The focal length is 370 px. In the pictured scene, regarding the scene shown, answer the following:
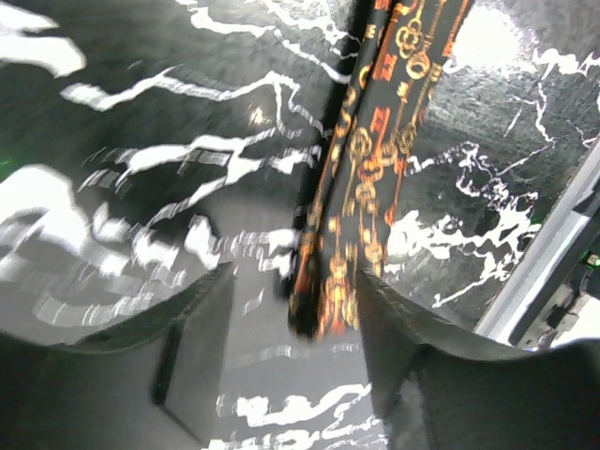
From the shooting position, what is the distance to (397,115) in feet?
0.477

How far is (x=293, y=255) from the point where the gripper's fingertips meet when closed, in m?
0.029

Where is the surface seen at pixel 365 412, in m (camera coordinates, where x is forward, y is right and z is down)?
(0.287, 0.050, 0.145)

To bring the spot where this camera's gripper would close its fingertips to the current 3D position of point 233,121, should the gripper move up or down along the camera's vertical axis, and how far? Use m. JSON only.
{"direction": "up", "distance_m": 0.059}

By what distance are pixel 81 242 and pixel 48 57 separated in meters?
0.063

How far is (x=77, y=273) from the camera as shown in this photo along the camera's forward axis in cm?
14.0

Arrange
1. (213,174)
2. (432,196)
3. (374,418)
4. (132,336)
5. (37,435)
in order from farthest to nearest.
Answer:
(374,418) > (432,196) > (213,174) > (132,336) > (37,435)

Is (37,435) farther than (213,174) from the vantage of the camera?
No

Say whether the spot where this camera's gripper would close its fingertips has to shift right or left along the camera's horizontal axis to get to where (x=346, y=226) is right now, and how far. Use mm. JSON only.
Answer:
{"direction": "right", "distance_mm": 22}

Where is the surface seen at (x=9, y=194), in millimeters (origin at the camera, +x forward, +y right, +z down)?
(117, -95, -11)

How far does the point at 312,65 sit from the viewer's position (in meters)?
0.135

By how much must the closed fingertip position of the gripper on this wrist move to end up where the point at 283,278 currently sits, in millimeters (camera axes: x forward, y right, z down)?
(33, -7, 6)

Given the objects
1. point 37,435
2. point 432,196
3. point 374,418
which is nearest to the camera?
point 37,435

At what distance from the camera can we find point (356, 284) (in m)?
0.170

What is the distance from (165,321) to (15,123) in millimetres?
79

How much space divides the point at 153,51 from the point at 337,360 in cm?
20.0

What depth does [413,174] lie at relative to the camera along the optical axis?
0.181 meters

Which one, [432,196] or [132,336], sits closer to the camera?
[132,336]

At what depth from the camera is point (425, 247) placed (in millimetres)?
213

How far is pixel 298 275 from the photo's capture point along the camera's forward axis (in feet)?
0.570

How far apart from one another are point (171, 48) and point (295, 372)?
18.7cm

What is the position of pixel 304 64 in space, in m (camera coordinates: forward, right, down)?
(0.133, 0.001, -0.060)

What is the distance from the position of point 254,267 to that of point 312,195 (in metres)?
0.043

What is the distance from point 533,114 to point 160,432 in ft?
0.719

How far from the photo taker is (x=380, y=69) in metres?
0.134

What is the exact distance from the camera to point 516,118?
0.189 m

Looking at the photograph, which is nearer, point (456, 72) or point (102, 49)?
point (102, 49)
